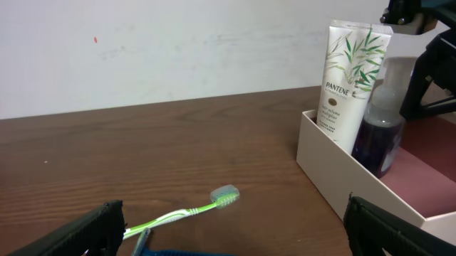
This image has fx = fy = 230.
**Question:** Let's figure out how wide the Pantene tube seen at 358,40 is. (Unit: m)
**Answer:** roughly 0.055 meters

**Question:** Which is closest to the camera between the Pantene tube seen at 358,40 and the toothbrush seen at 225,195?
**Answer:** The Pantene tube is closer to the camera.

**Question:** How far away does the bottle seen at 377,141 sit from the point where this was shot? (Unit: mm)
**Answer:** It's roughly 299 millimeters from the lens.

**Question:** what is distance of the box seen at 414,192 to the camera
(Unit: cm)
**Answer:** It's about 31.3 centimeters away.

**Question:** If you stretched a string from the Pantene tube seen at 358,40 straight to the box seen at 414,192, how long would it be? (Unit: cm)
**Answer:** Estimated: 22.8 centimeters.

